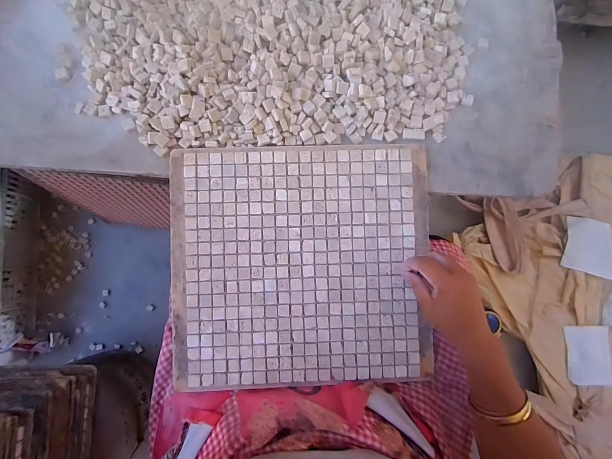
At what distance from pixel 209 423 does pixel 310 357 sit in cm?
14.8

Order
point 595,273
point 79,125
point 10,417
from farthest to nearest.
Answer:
point 595,273
point 79,125
point 10,417

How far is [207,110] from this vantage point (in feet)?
1.381

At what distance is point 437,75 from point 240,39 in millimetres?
288

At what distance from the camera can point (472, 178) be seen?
17.23 inches

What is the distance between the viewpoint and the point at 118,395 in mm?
654

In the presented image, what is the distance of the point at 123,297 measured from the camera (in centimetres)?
88.5

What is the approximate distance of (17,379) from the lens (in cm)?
44.7

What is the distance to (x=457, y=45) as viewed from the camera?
1.507ft

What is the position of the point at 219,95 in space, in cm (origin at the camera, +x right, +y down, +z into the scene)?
(-11.8, -18.4, 42.4)

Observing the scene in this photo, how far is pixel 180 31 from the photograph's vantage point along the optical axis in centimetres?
43.1

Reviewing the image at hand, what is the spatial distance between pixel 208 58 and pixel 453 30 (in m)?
0.361

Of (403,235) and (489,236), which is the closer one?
(403,235)

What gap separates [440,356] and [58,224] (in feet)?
3.420

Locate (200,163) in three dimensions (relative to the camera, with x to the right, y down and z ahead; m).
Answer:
(-0.147, -0.092, 0.428)

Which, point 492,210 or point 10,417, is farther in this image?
point 492,210

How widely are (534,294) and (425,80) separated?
2.545ft

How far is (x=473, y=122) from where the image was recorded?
44.9 centimetres

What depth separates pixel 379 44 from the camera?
16.86 inches

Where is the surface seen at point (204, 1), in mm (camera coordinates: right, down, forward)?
(-147, -329, 446)

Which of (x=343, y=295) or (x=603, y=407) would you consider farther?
(x=603, y=407)

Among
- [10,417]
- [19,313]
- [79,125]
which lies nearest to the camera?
[10,417]

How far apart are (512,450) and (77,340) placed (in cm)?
98.8
